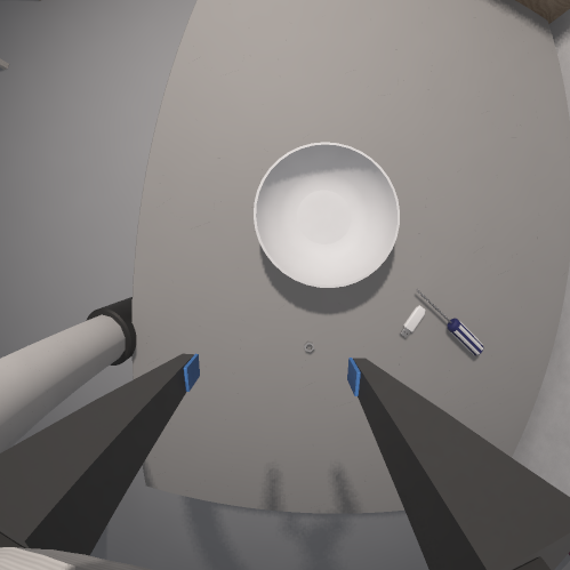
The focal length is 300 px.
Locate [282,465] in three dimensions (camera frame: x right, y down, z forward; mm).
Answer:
(-6, 299, 442)

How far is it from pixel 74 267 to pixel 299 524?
1646 mm

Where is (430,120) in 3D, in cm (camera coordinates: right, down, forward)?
(21.3, -24.6, 36.9)

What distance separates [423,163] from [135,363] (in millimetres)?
523

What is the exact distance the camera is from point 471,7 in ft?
1.08

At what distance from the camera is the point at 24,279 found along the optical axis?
1.09m

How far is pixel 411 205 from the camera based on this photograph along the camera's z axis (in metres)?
0.39

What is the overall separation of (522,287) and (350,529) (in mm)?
1574

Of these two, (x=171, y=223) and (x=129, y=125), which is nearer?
(x=171, y=223)

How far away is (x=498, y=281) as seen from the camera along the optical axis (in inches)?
15.69

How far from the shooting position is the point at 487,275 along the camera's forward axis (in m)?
0.40

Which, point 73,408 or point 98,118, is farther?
point 73,408

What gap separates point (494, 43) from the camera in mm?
340

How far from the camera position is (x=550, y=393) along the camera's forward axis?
413 mm

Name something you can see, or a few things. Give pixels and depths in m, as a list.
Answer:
- bowl [327,215]: 0.387 m
- screwdriver [459,331]: 0.388 m
- USB stick [412,321]: 0.401 m

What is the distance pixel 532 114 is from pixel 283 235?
0.51 metres

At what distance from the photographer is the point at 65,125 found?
1.00m

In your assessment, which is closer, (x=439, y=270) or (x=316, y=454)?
(x=439, y=270)
